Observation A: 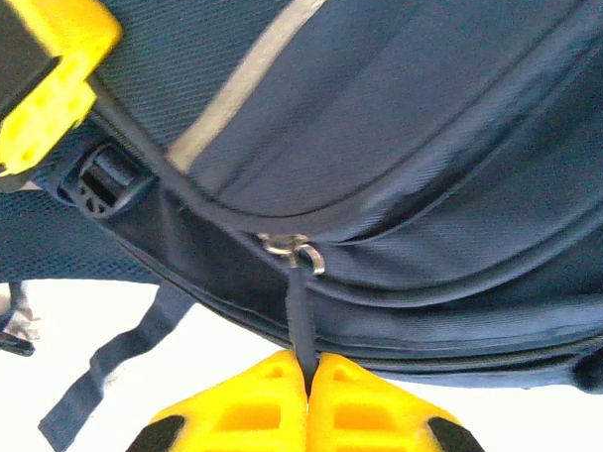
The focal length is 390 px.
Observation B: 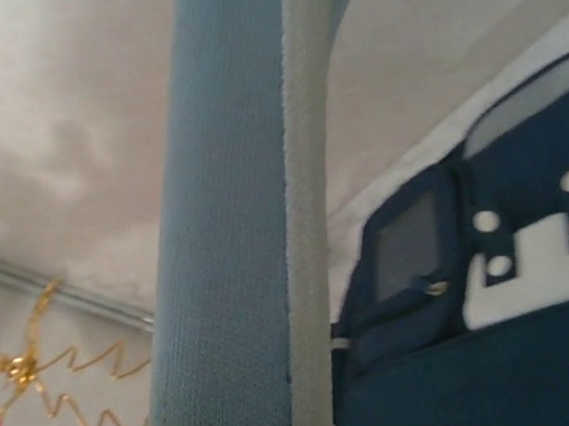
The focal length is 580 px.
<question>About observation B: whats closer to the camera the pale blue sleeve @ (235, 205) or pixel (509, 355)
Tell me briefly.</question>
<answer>the pale blue sleeve @ (235, 205)</answer>
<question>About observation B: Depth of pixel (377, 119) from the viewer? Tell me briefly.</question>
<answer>Depth: 643mm.</answer>
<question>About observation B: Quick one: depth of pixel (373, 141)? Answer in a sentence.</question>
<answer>Its depth is about 669mm.</answer>
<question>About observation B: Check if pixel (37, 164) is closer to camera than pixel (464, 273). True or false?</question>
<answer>false</answer>
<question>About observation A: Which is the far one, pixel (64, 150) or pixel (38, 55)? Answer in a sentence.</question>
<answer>Pixel (64, 150) is the farther one.</answer>
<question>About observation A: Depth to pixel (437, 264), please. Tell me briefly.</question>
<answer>Somewhere near 129mm.</answer>
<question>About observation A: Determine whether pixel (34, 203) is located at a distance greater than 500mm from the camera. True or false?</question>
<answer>false</answer>
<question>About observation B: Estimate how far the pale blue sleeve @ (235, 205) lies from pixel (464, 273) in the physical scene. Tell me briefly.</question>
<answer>371mm</answer>
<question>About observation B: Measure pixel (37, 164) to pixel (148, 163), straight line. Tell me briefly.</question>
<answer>About 148mm.</answer>
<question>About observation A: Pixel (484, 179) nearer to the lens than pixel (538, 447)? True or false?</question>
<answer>true</answer>
